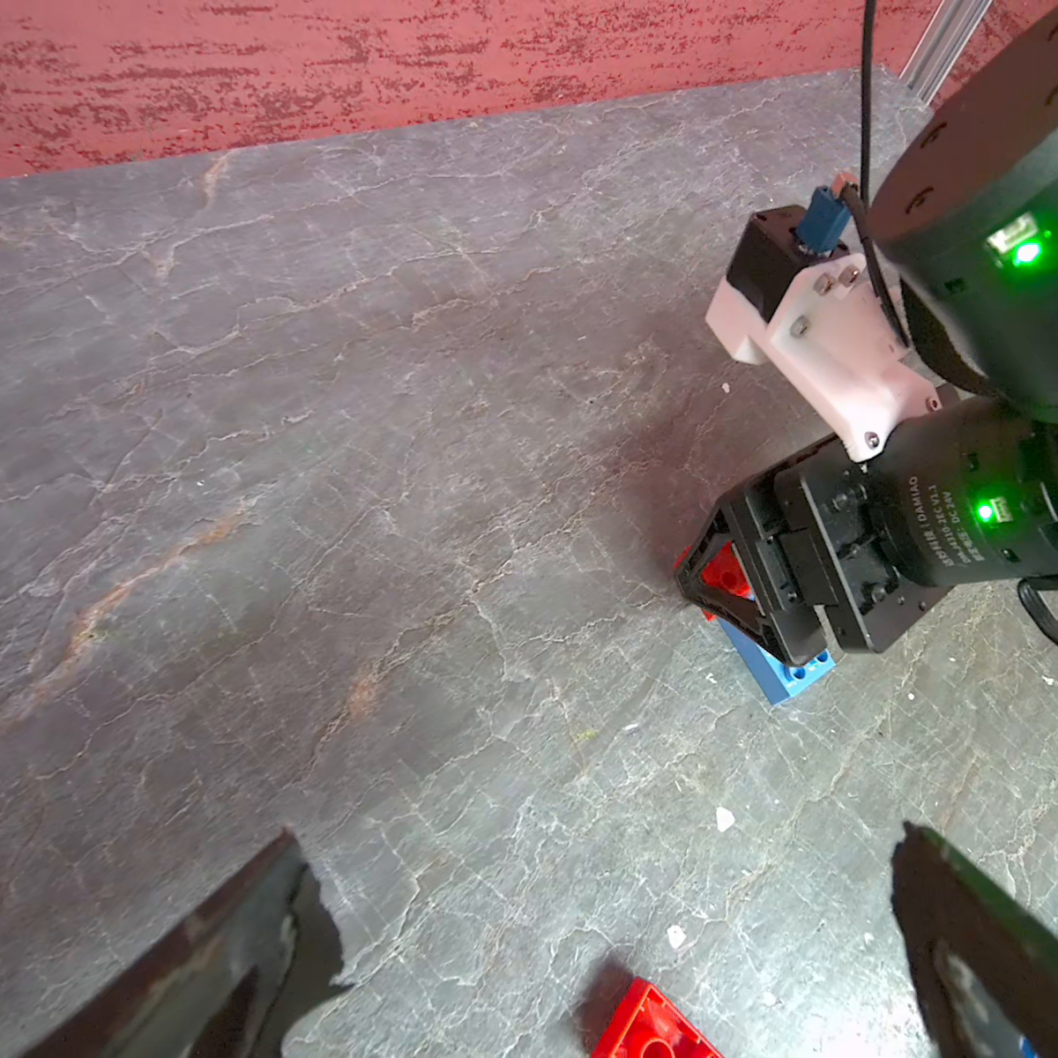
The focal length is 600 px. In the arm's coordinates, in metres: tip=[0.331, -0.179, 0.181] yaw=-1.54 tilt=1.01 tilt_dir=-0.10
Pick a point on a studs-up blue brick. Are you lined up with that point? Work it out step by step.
Studs-up blue brick: at (777, 685)
Spot straight below the gripper: (513, 882)
Error right in the image ≈ 0.119 m
Error up in the image ≈ 0.077 m
Image right, in the arm's axes = (cos(yaw), sin(yaw)) = (cos(-1.54), sin(-1.54)) = (0.031, -1.000)
Image up, in the arm's axes = (-sin(yaw), cos(yaw)) = (1.000, 0.031)
Move = error right × image right + error up × image up = 0.119 × (0.031, -1.000) + 0.077 × (1.000, 0.031) = (0.081, -0.117) m
New position = tip + move = (0.331, -0.179) + (0.081, -0.117) = (0.412, -0.296) m
Distance to move = √(0.081² + (-0.117)²) = 0.142 m
Lined up (within 0.02 m)? 0.142 ≥ 0.02, so no
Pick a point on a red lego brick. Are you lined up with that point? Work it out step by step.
Red lego brick: at (659, 1023)
Spot straight below the gripper: (513, 882)
Error right in the image ≈ 0.054 m
Error up in the image ≈ -0.042 m
Image right, in the arm's axes = (cos(yaw), sin(yaw)) = (cos(-1.54), sin(-1.54)) = (0.031, -1.000)
Image up, in the arm's axes = (-sin(yaw), cos(yaw)) = (1.000, 0.031)
Move = error right × image right + error up × image up = 0.054 × (0.031, -1.000) + (-0.042) × (1.000, 0.031) = (-0.040, -0.055) m
New position = tip + move = (0.331, -0.179) + (-0.040, -0.055) = (0.291, -0.234) m
Distance to move = √((-0.040)² + (-0.055)²) = 0.068 m
Lined up (within 0.02 m)? 0.068 ≥ 0.02, so no
